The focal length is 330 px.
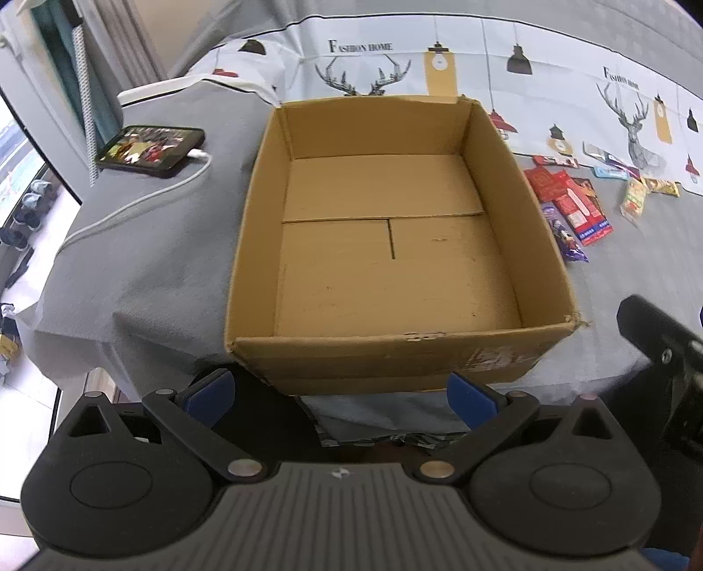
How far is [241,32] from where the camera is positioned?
51.7cm

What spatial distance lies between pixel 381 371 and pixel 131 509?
24.7 centimetres

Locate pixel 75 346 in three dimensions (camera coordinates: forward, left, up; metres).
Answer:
(0.244, 0.269, -0.053)

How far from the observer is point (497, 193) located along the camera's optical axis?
1.191ft

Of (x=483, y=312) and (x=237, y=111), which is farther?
(x=237, y=111)

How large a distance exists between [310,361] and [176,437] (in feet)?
0.61

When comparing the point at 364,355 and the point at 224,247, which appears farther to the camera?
the point at 224,247

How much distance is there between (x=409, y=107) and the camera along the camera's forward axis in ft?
1.32

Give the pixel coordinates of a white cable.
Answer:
(131, 204)

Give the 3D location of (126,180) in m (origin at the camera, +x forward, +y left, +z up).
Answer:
(0.301, 0.250, 0.131)

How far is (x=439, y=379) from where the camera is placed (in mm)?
298

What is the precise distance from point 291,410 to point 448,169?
392mm

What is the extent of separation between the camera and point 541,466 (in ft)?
0.17

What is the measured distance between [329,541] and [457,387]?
0.10 meters

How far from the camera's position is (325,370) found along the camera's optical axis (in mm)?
270

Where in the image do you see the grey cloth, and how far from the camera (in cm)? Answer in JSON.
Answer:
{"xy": [145, 281], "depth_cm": 25.9}

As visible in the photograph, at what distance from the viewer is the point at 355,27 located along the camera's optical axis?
0.49m

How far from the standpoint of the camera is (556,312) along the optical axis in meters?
0.25

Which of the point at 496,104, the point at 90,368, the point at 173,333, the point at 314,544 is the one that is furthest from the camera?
the point at 496,104
